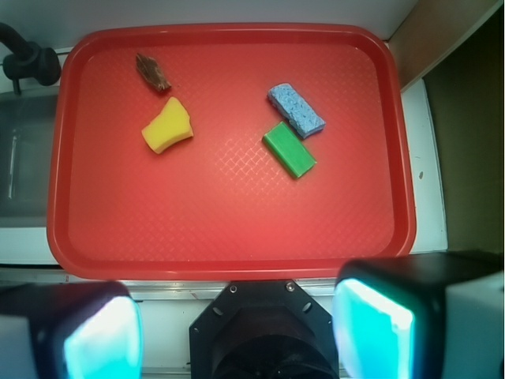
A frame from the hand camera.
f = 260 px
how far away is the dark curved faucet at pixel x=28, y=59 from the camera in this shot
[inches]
11
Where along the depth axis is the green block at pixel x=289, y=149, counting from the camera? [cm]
29
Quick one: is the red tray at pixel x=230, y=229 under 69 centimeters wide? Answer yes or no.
Yes.
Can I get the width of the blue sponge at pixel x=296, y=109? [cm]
3
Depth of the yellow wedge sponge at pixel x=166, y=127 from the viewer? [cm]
29
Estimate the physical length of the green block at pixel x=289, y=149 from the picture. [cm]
6
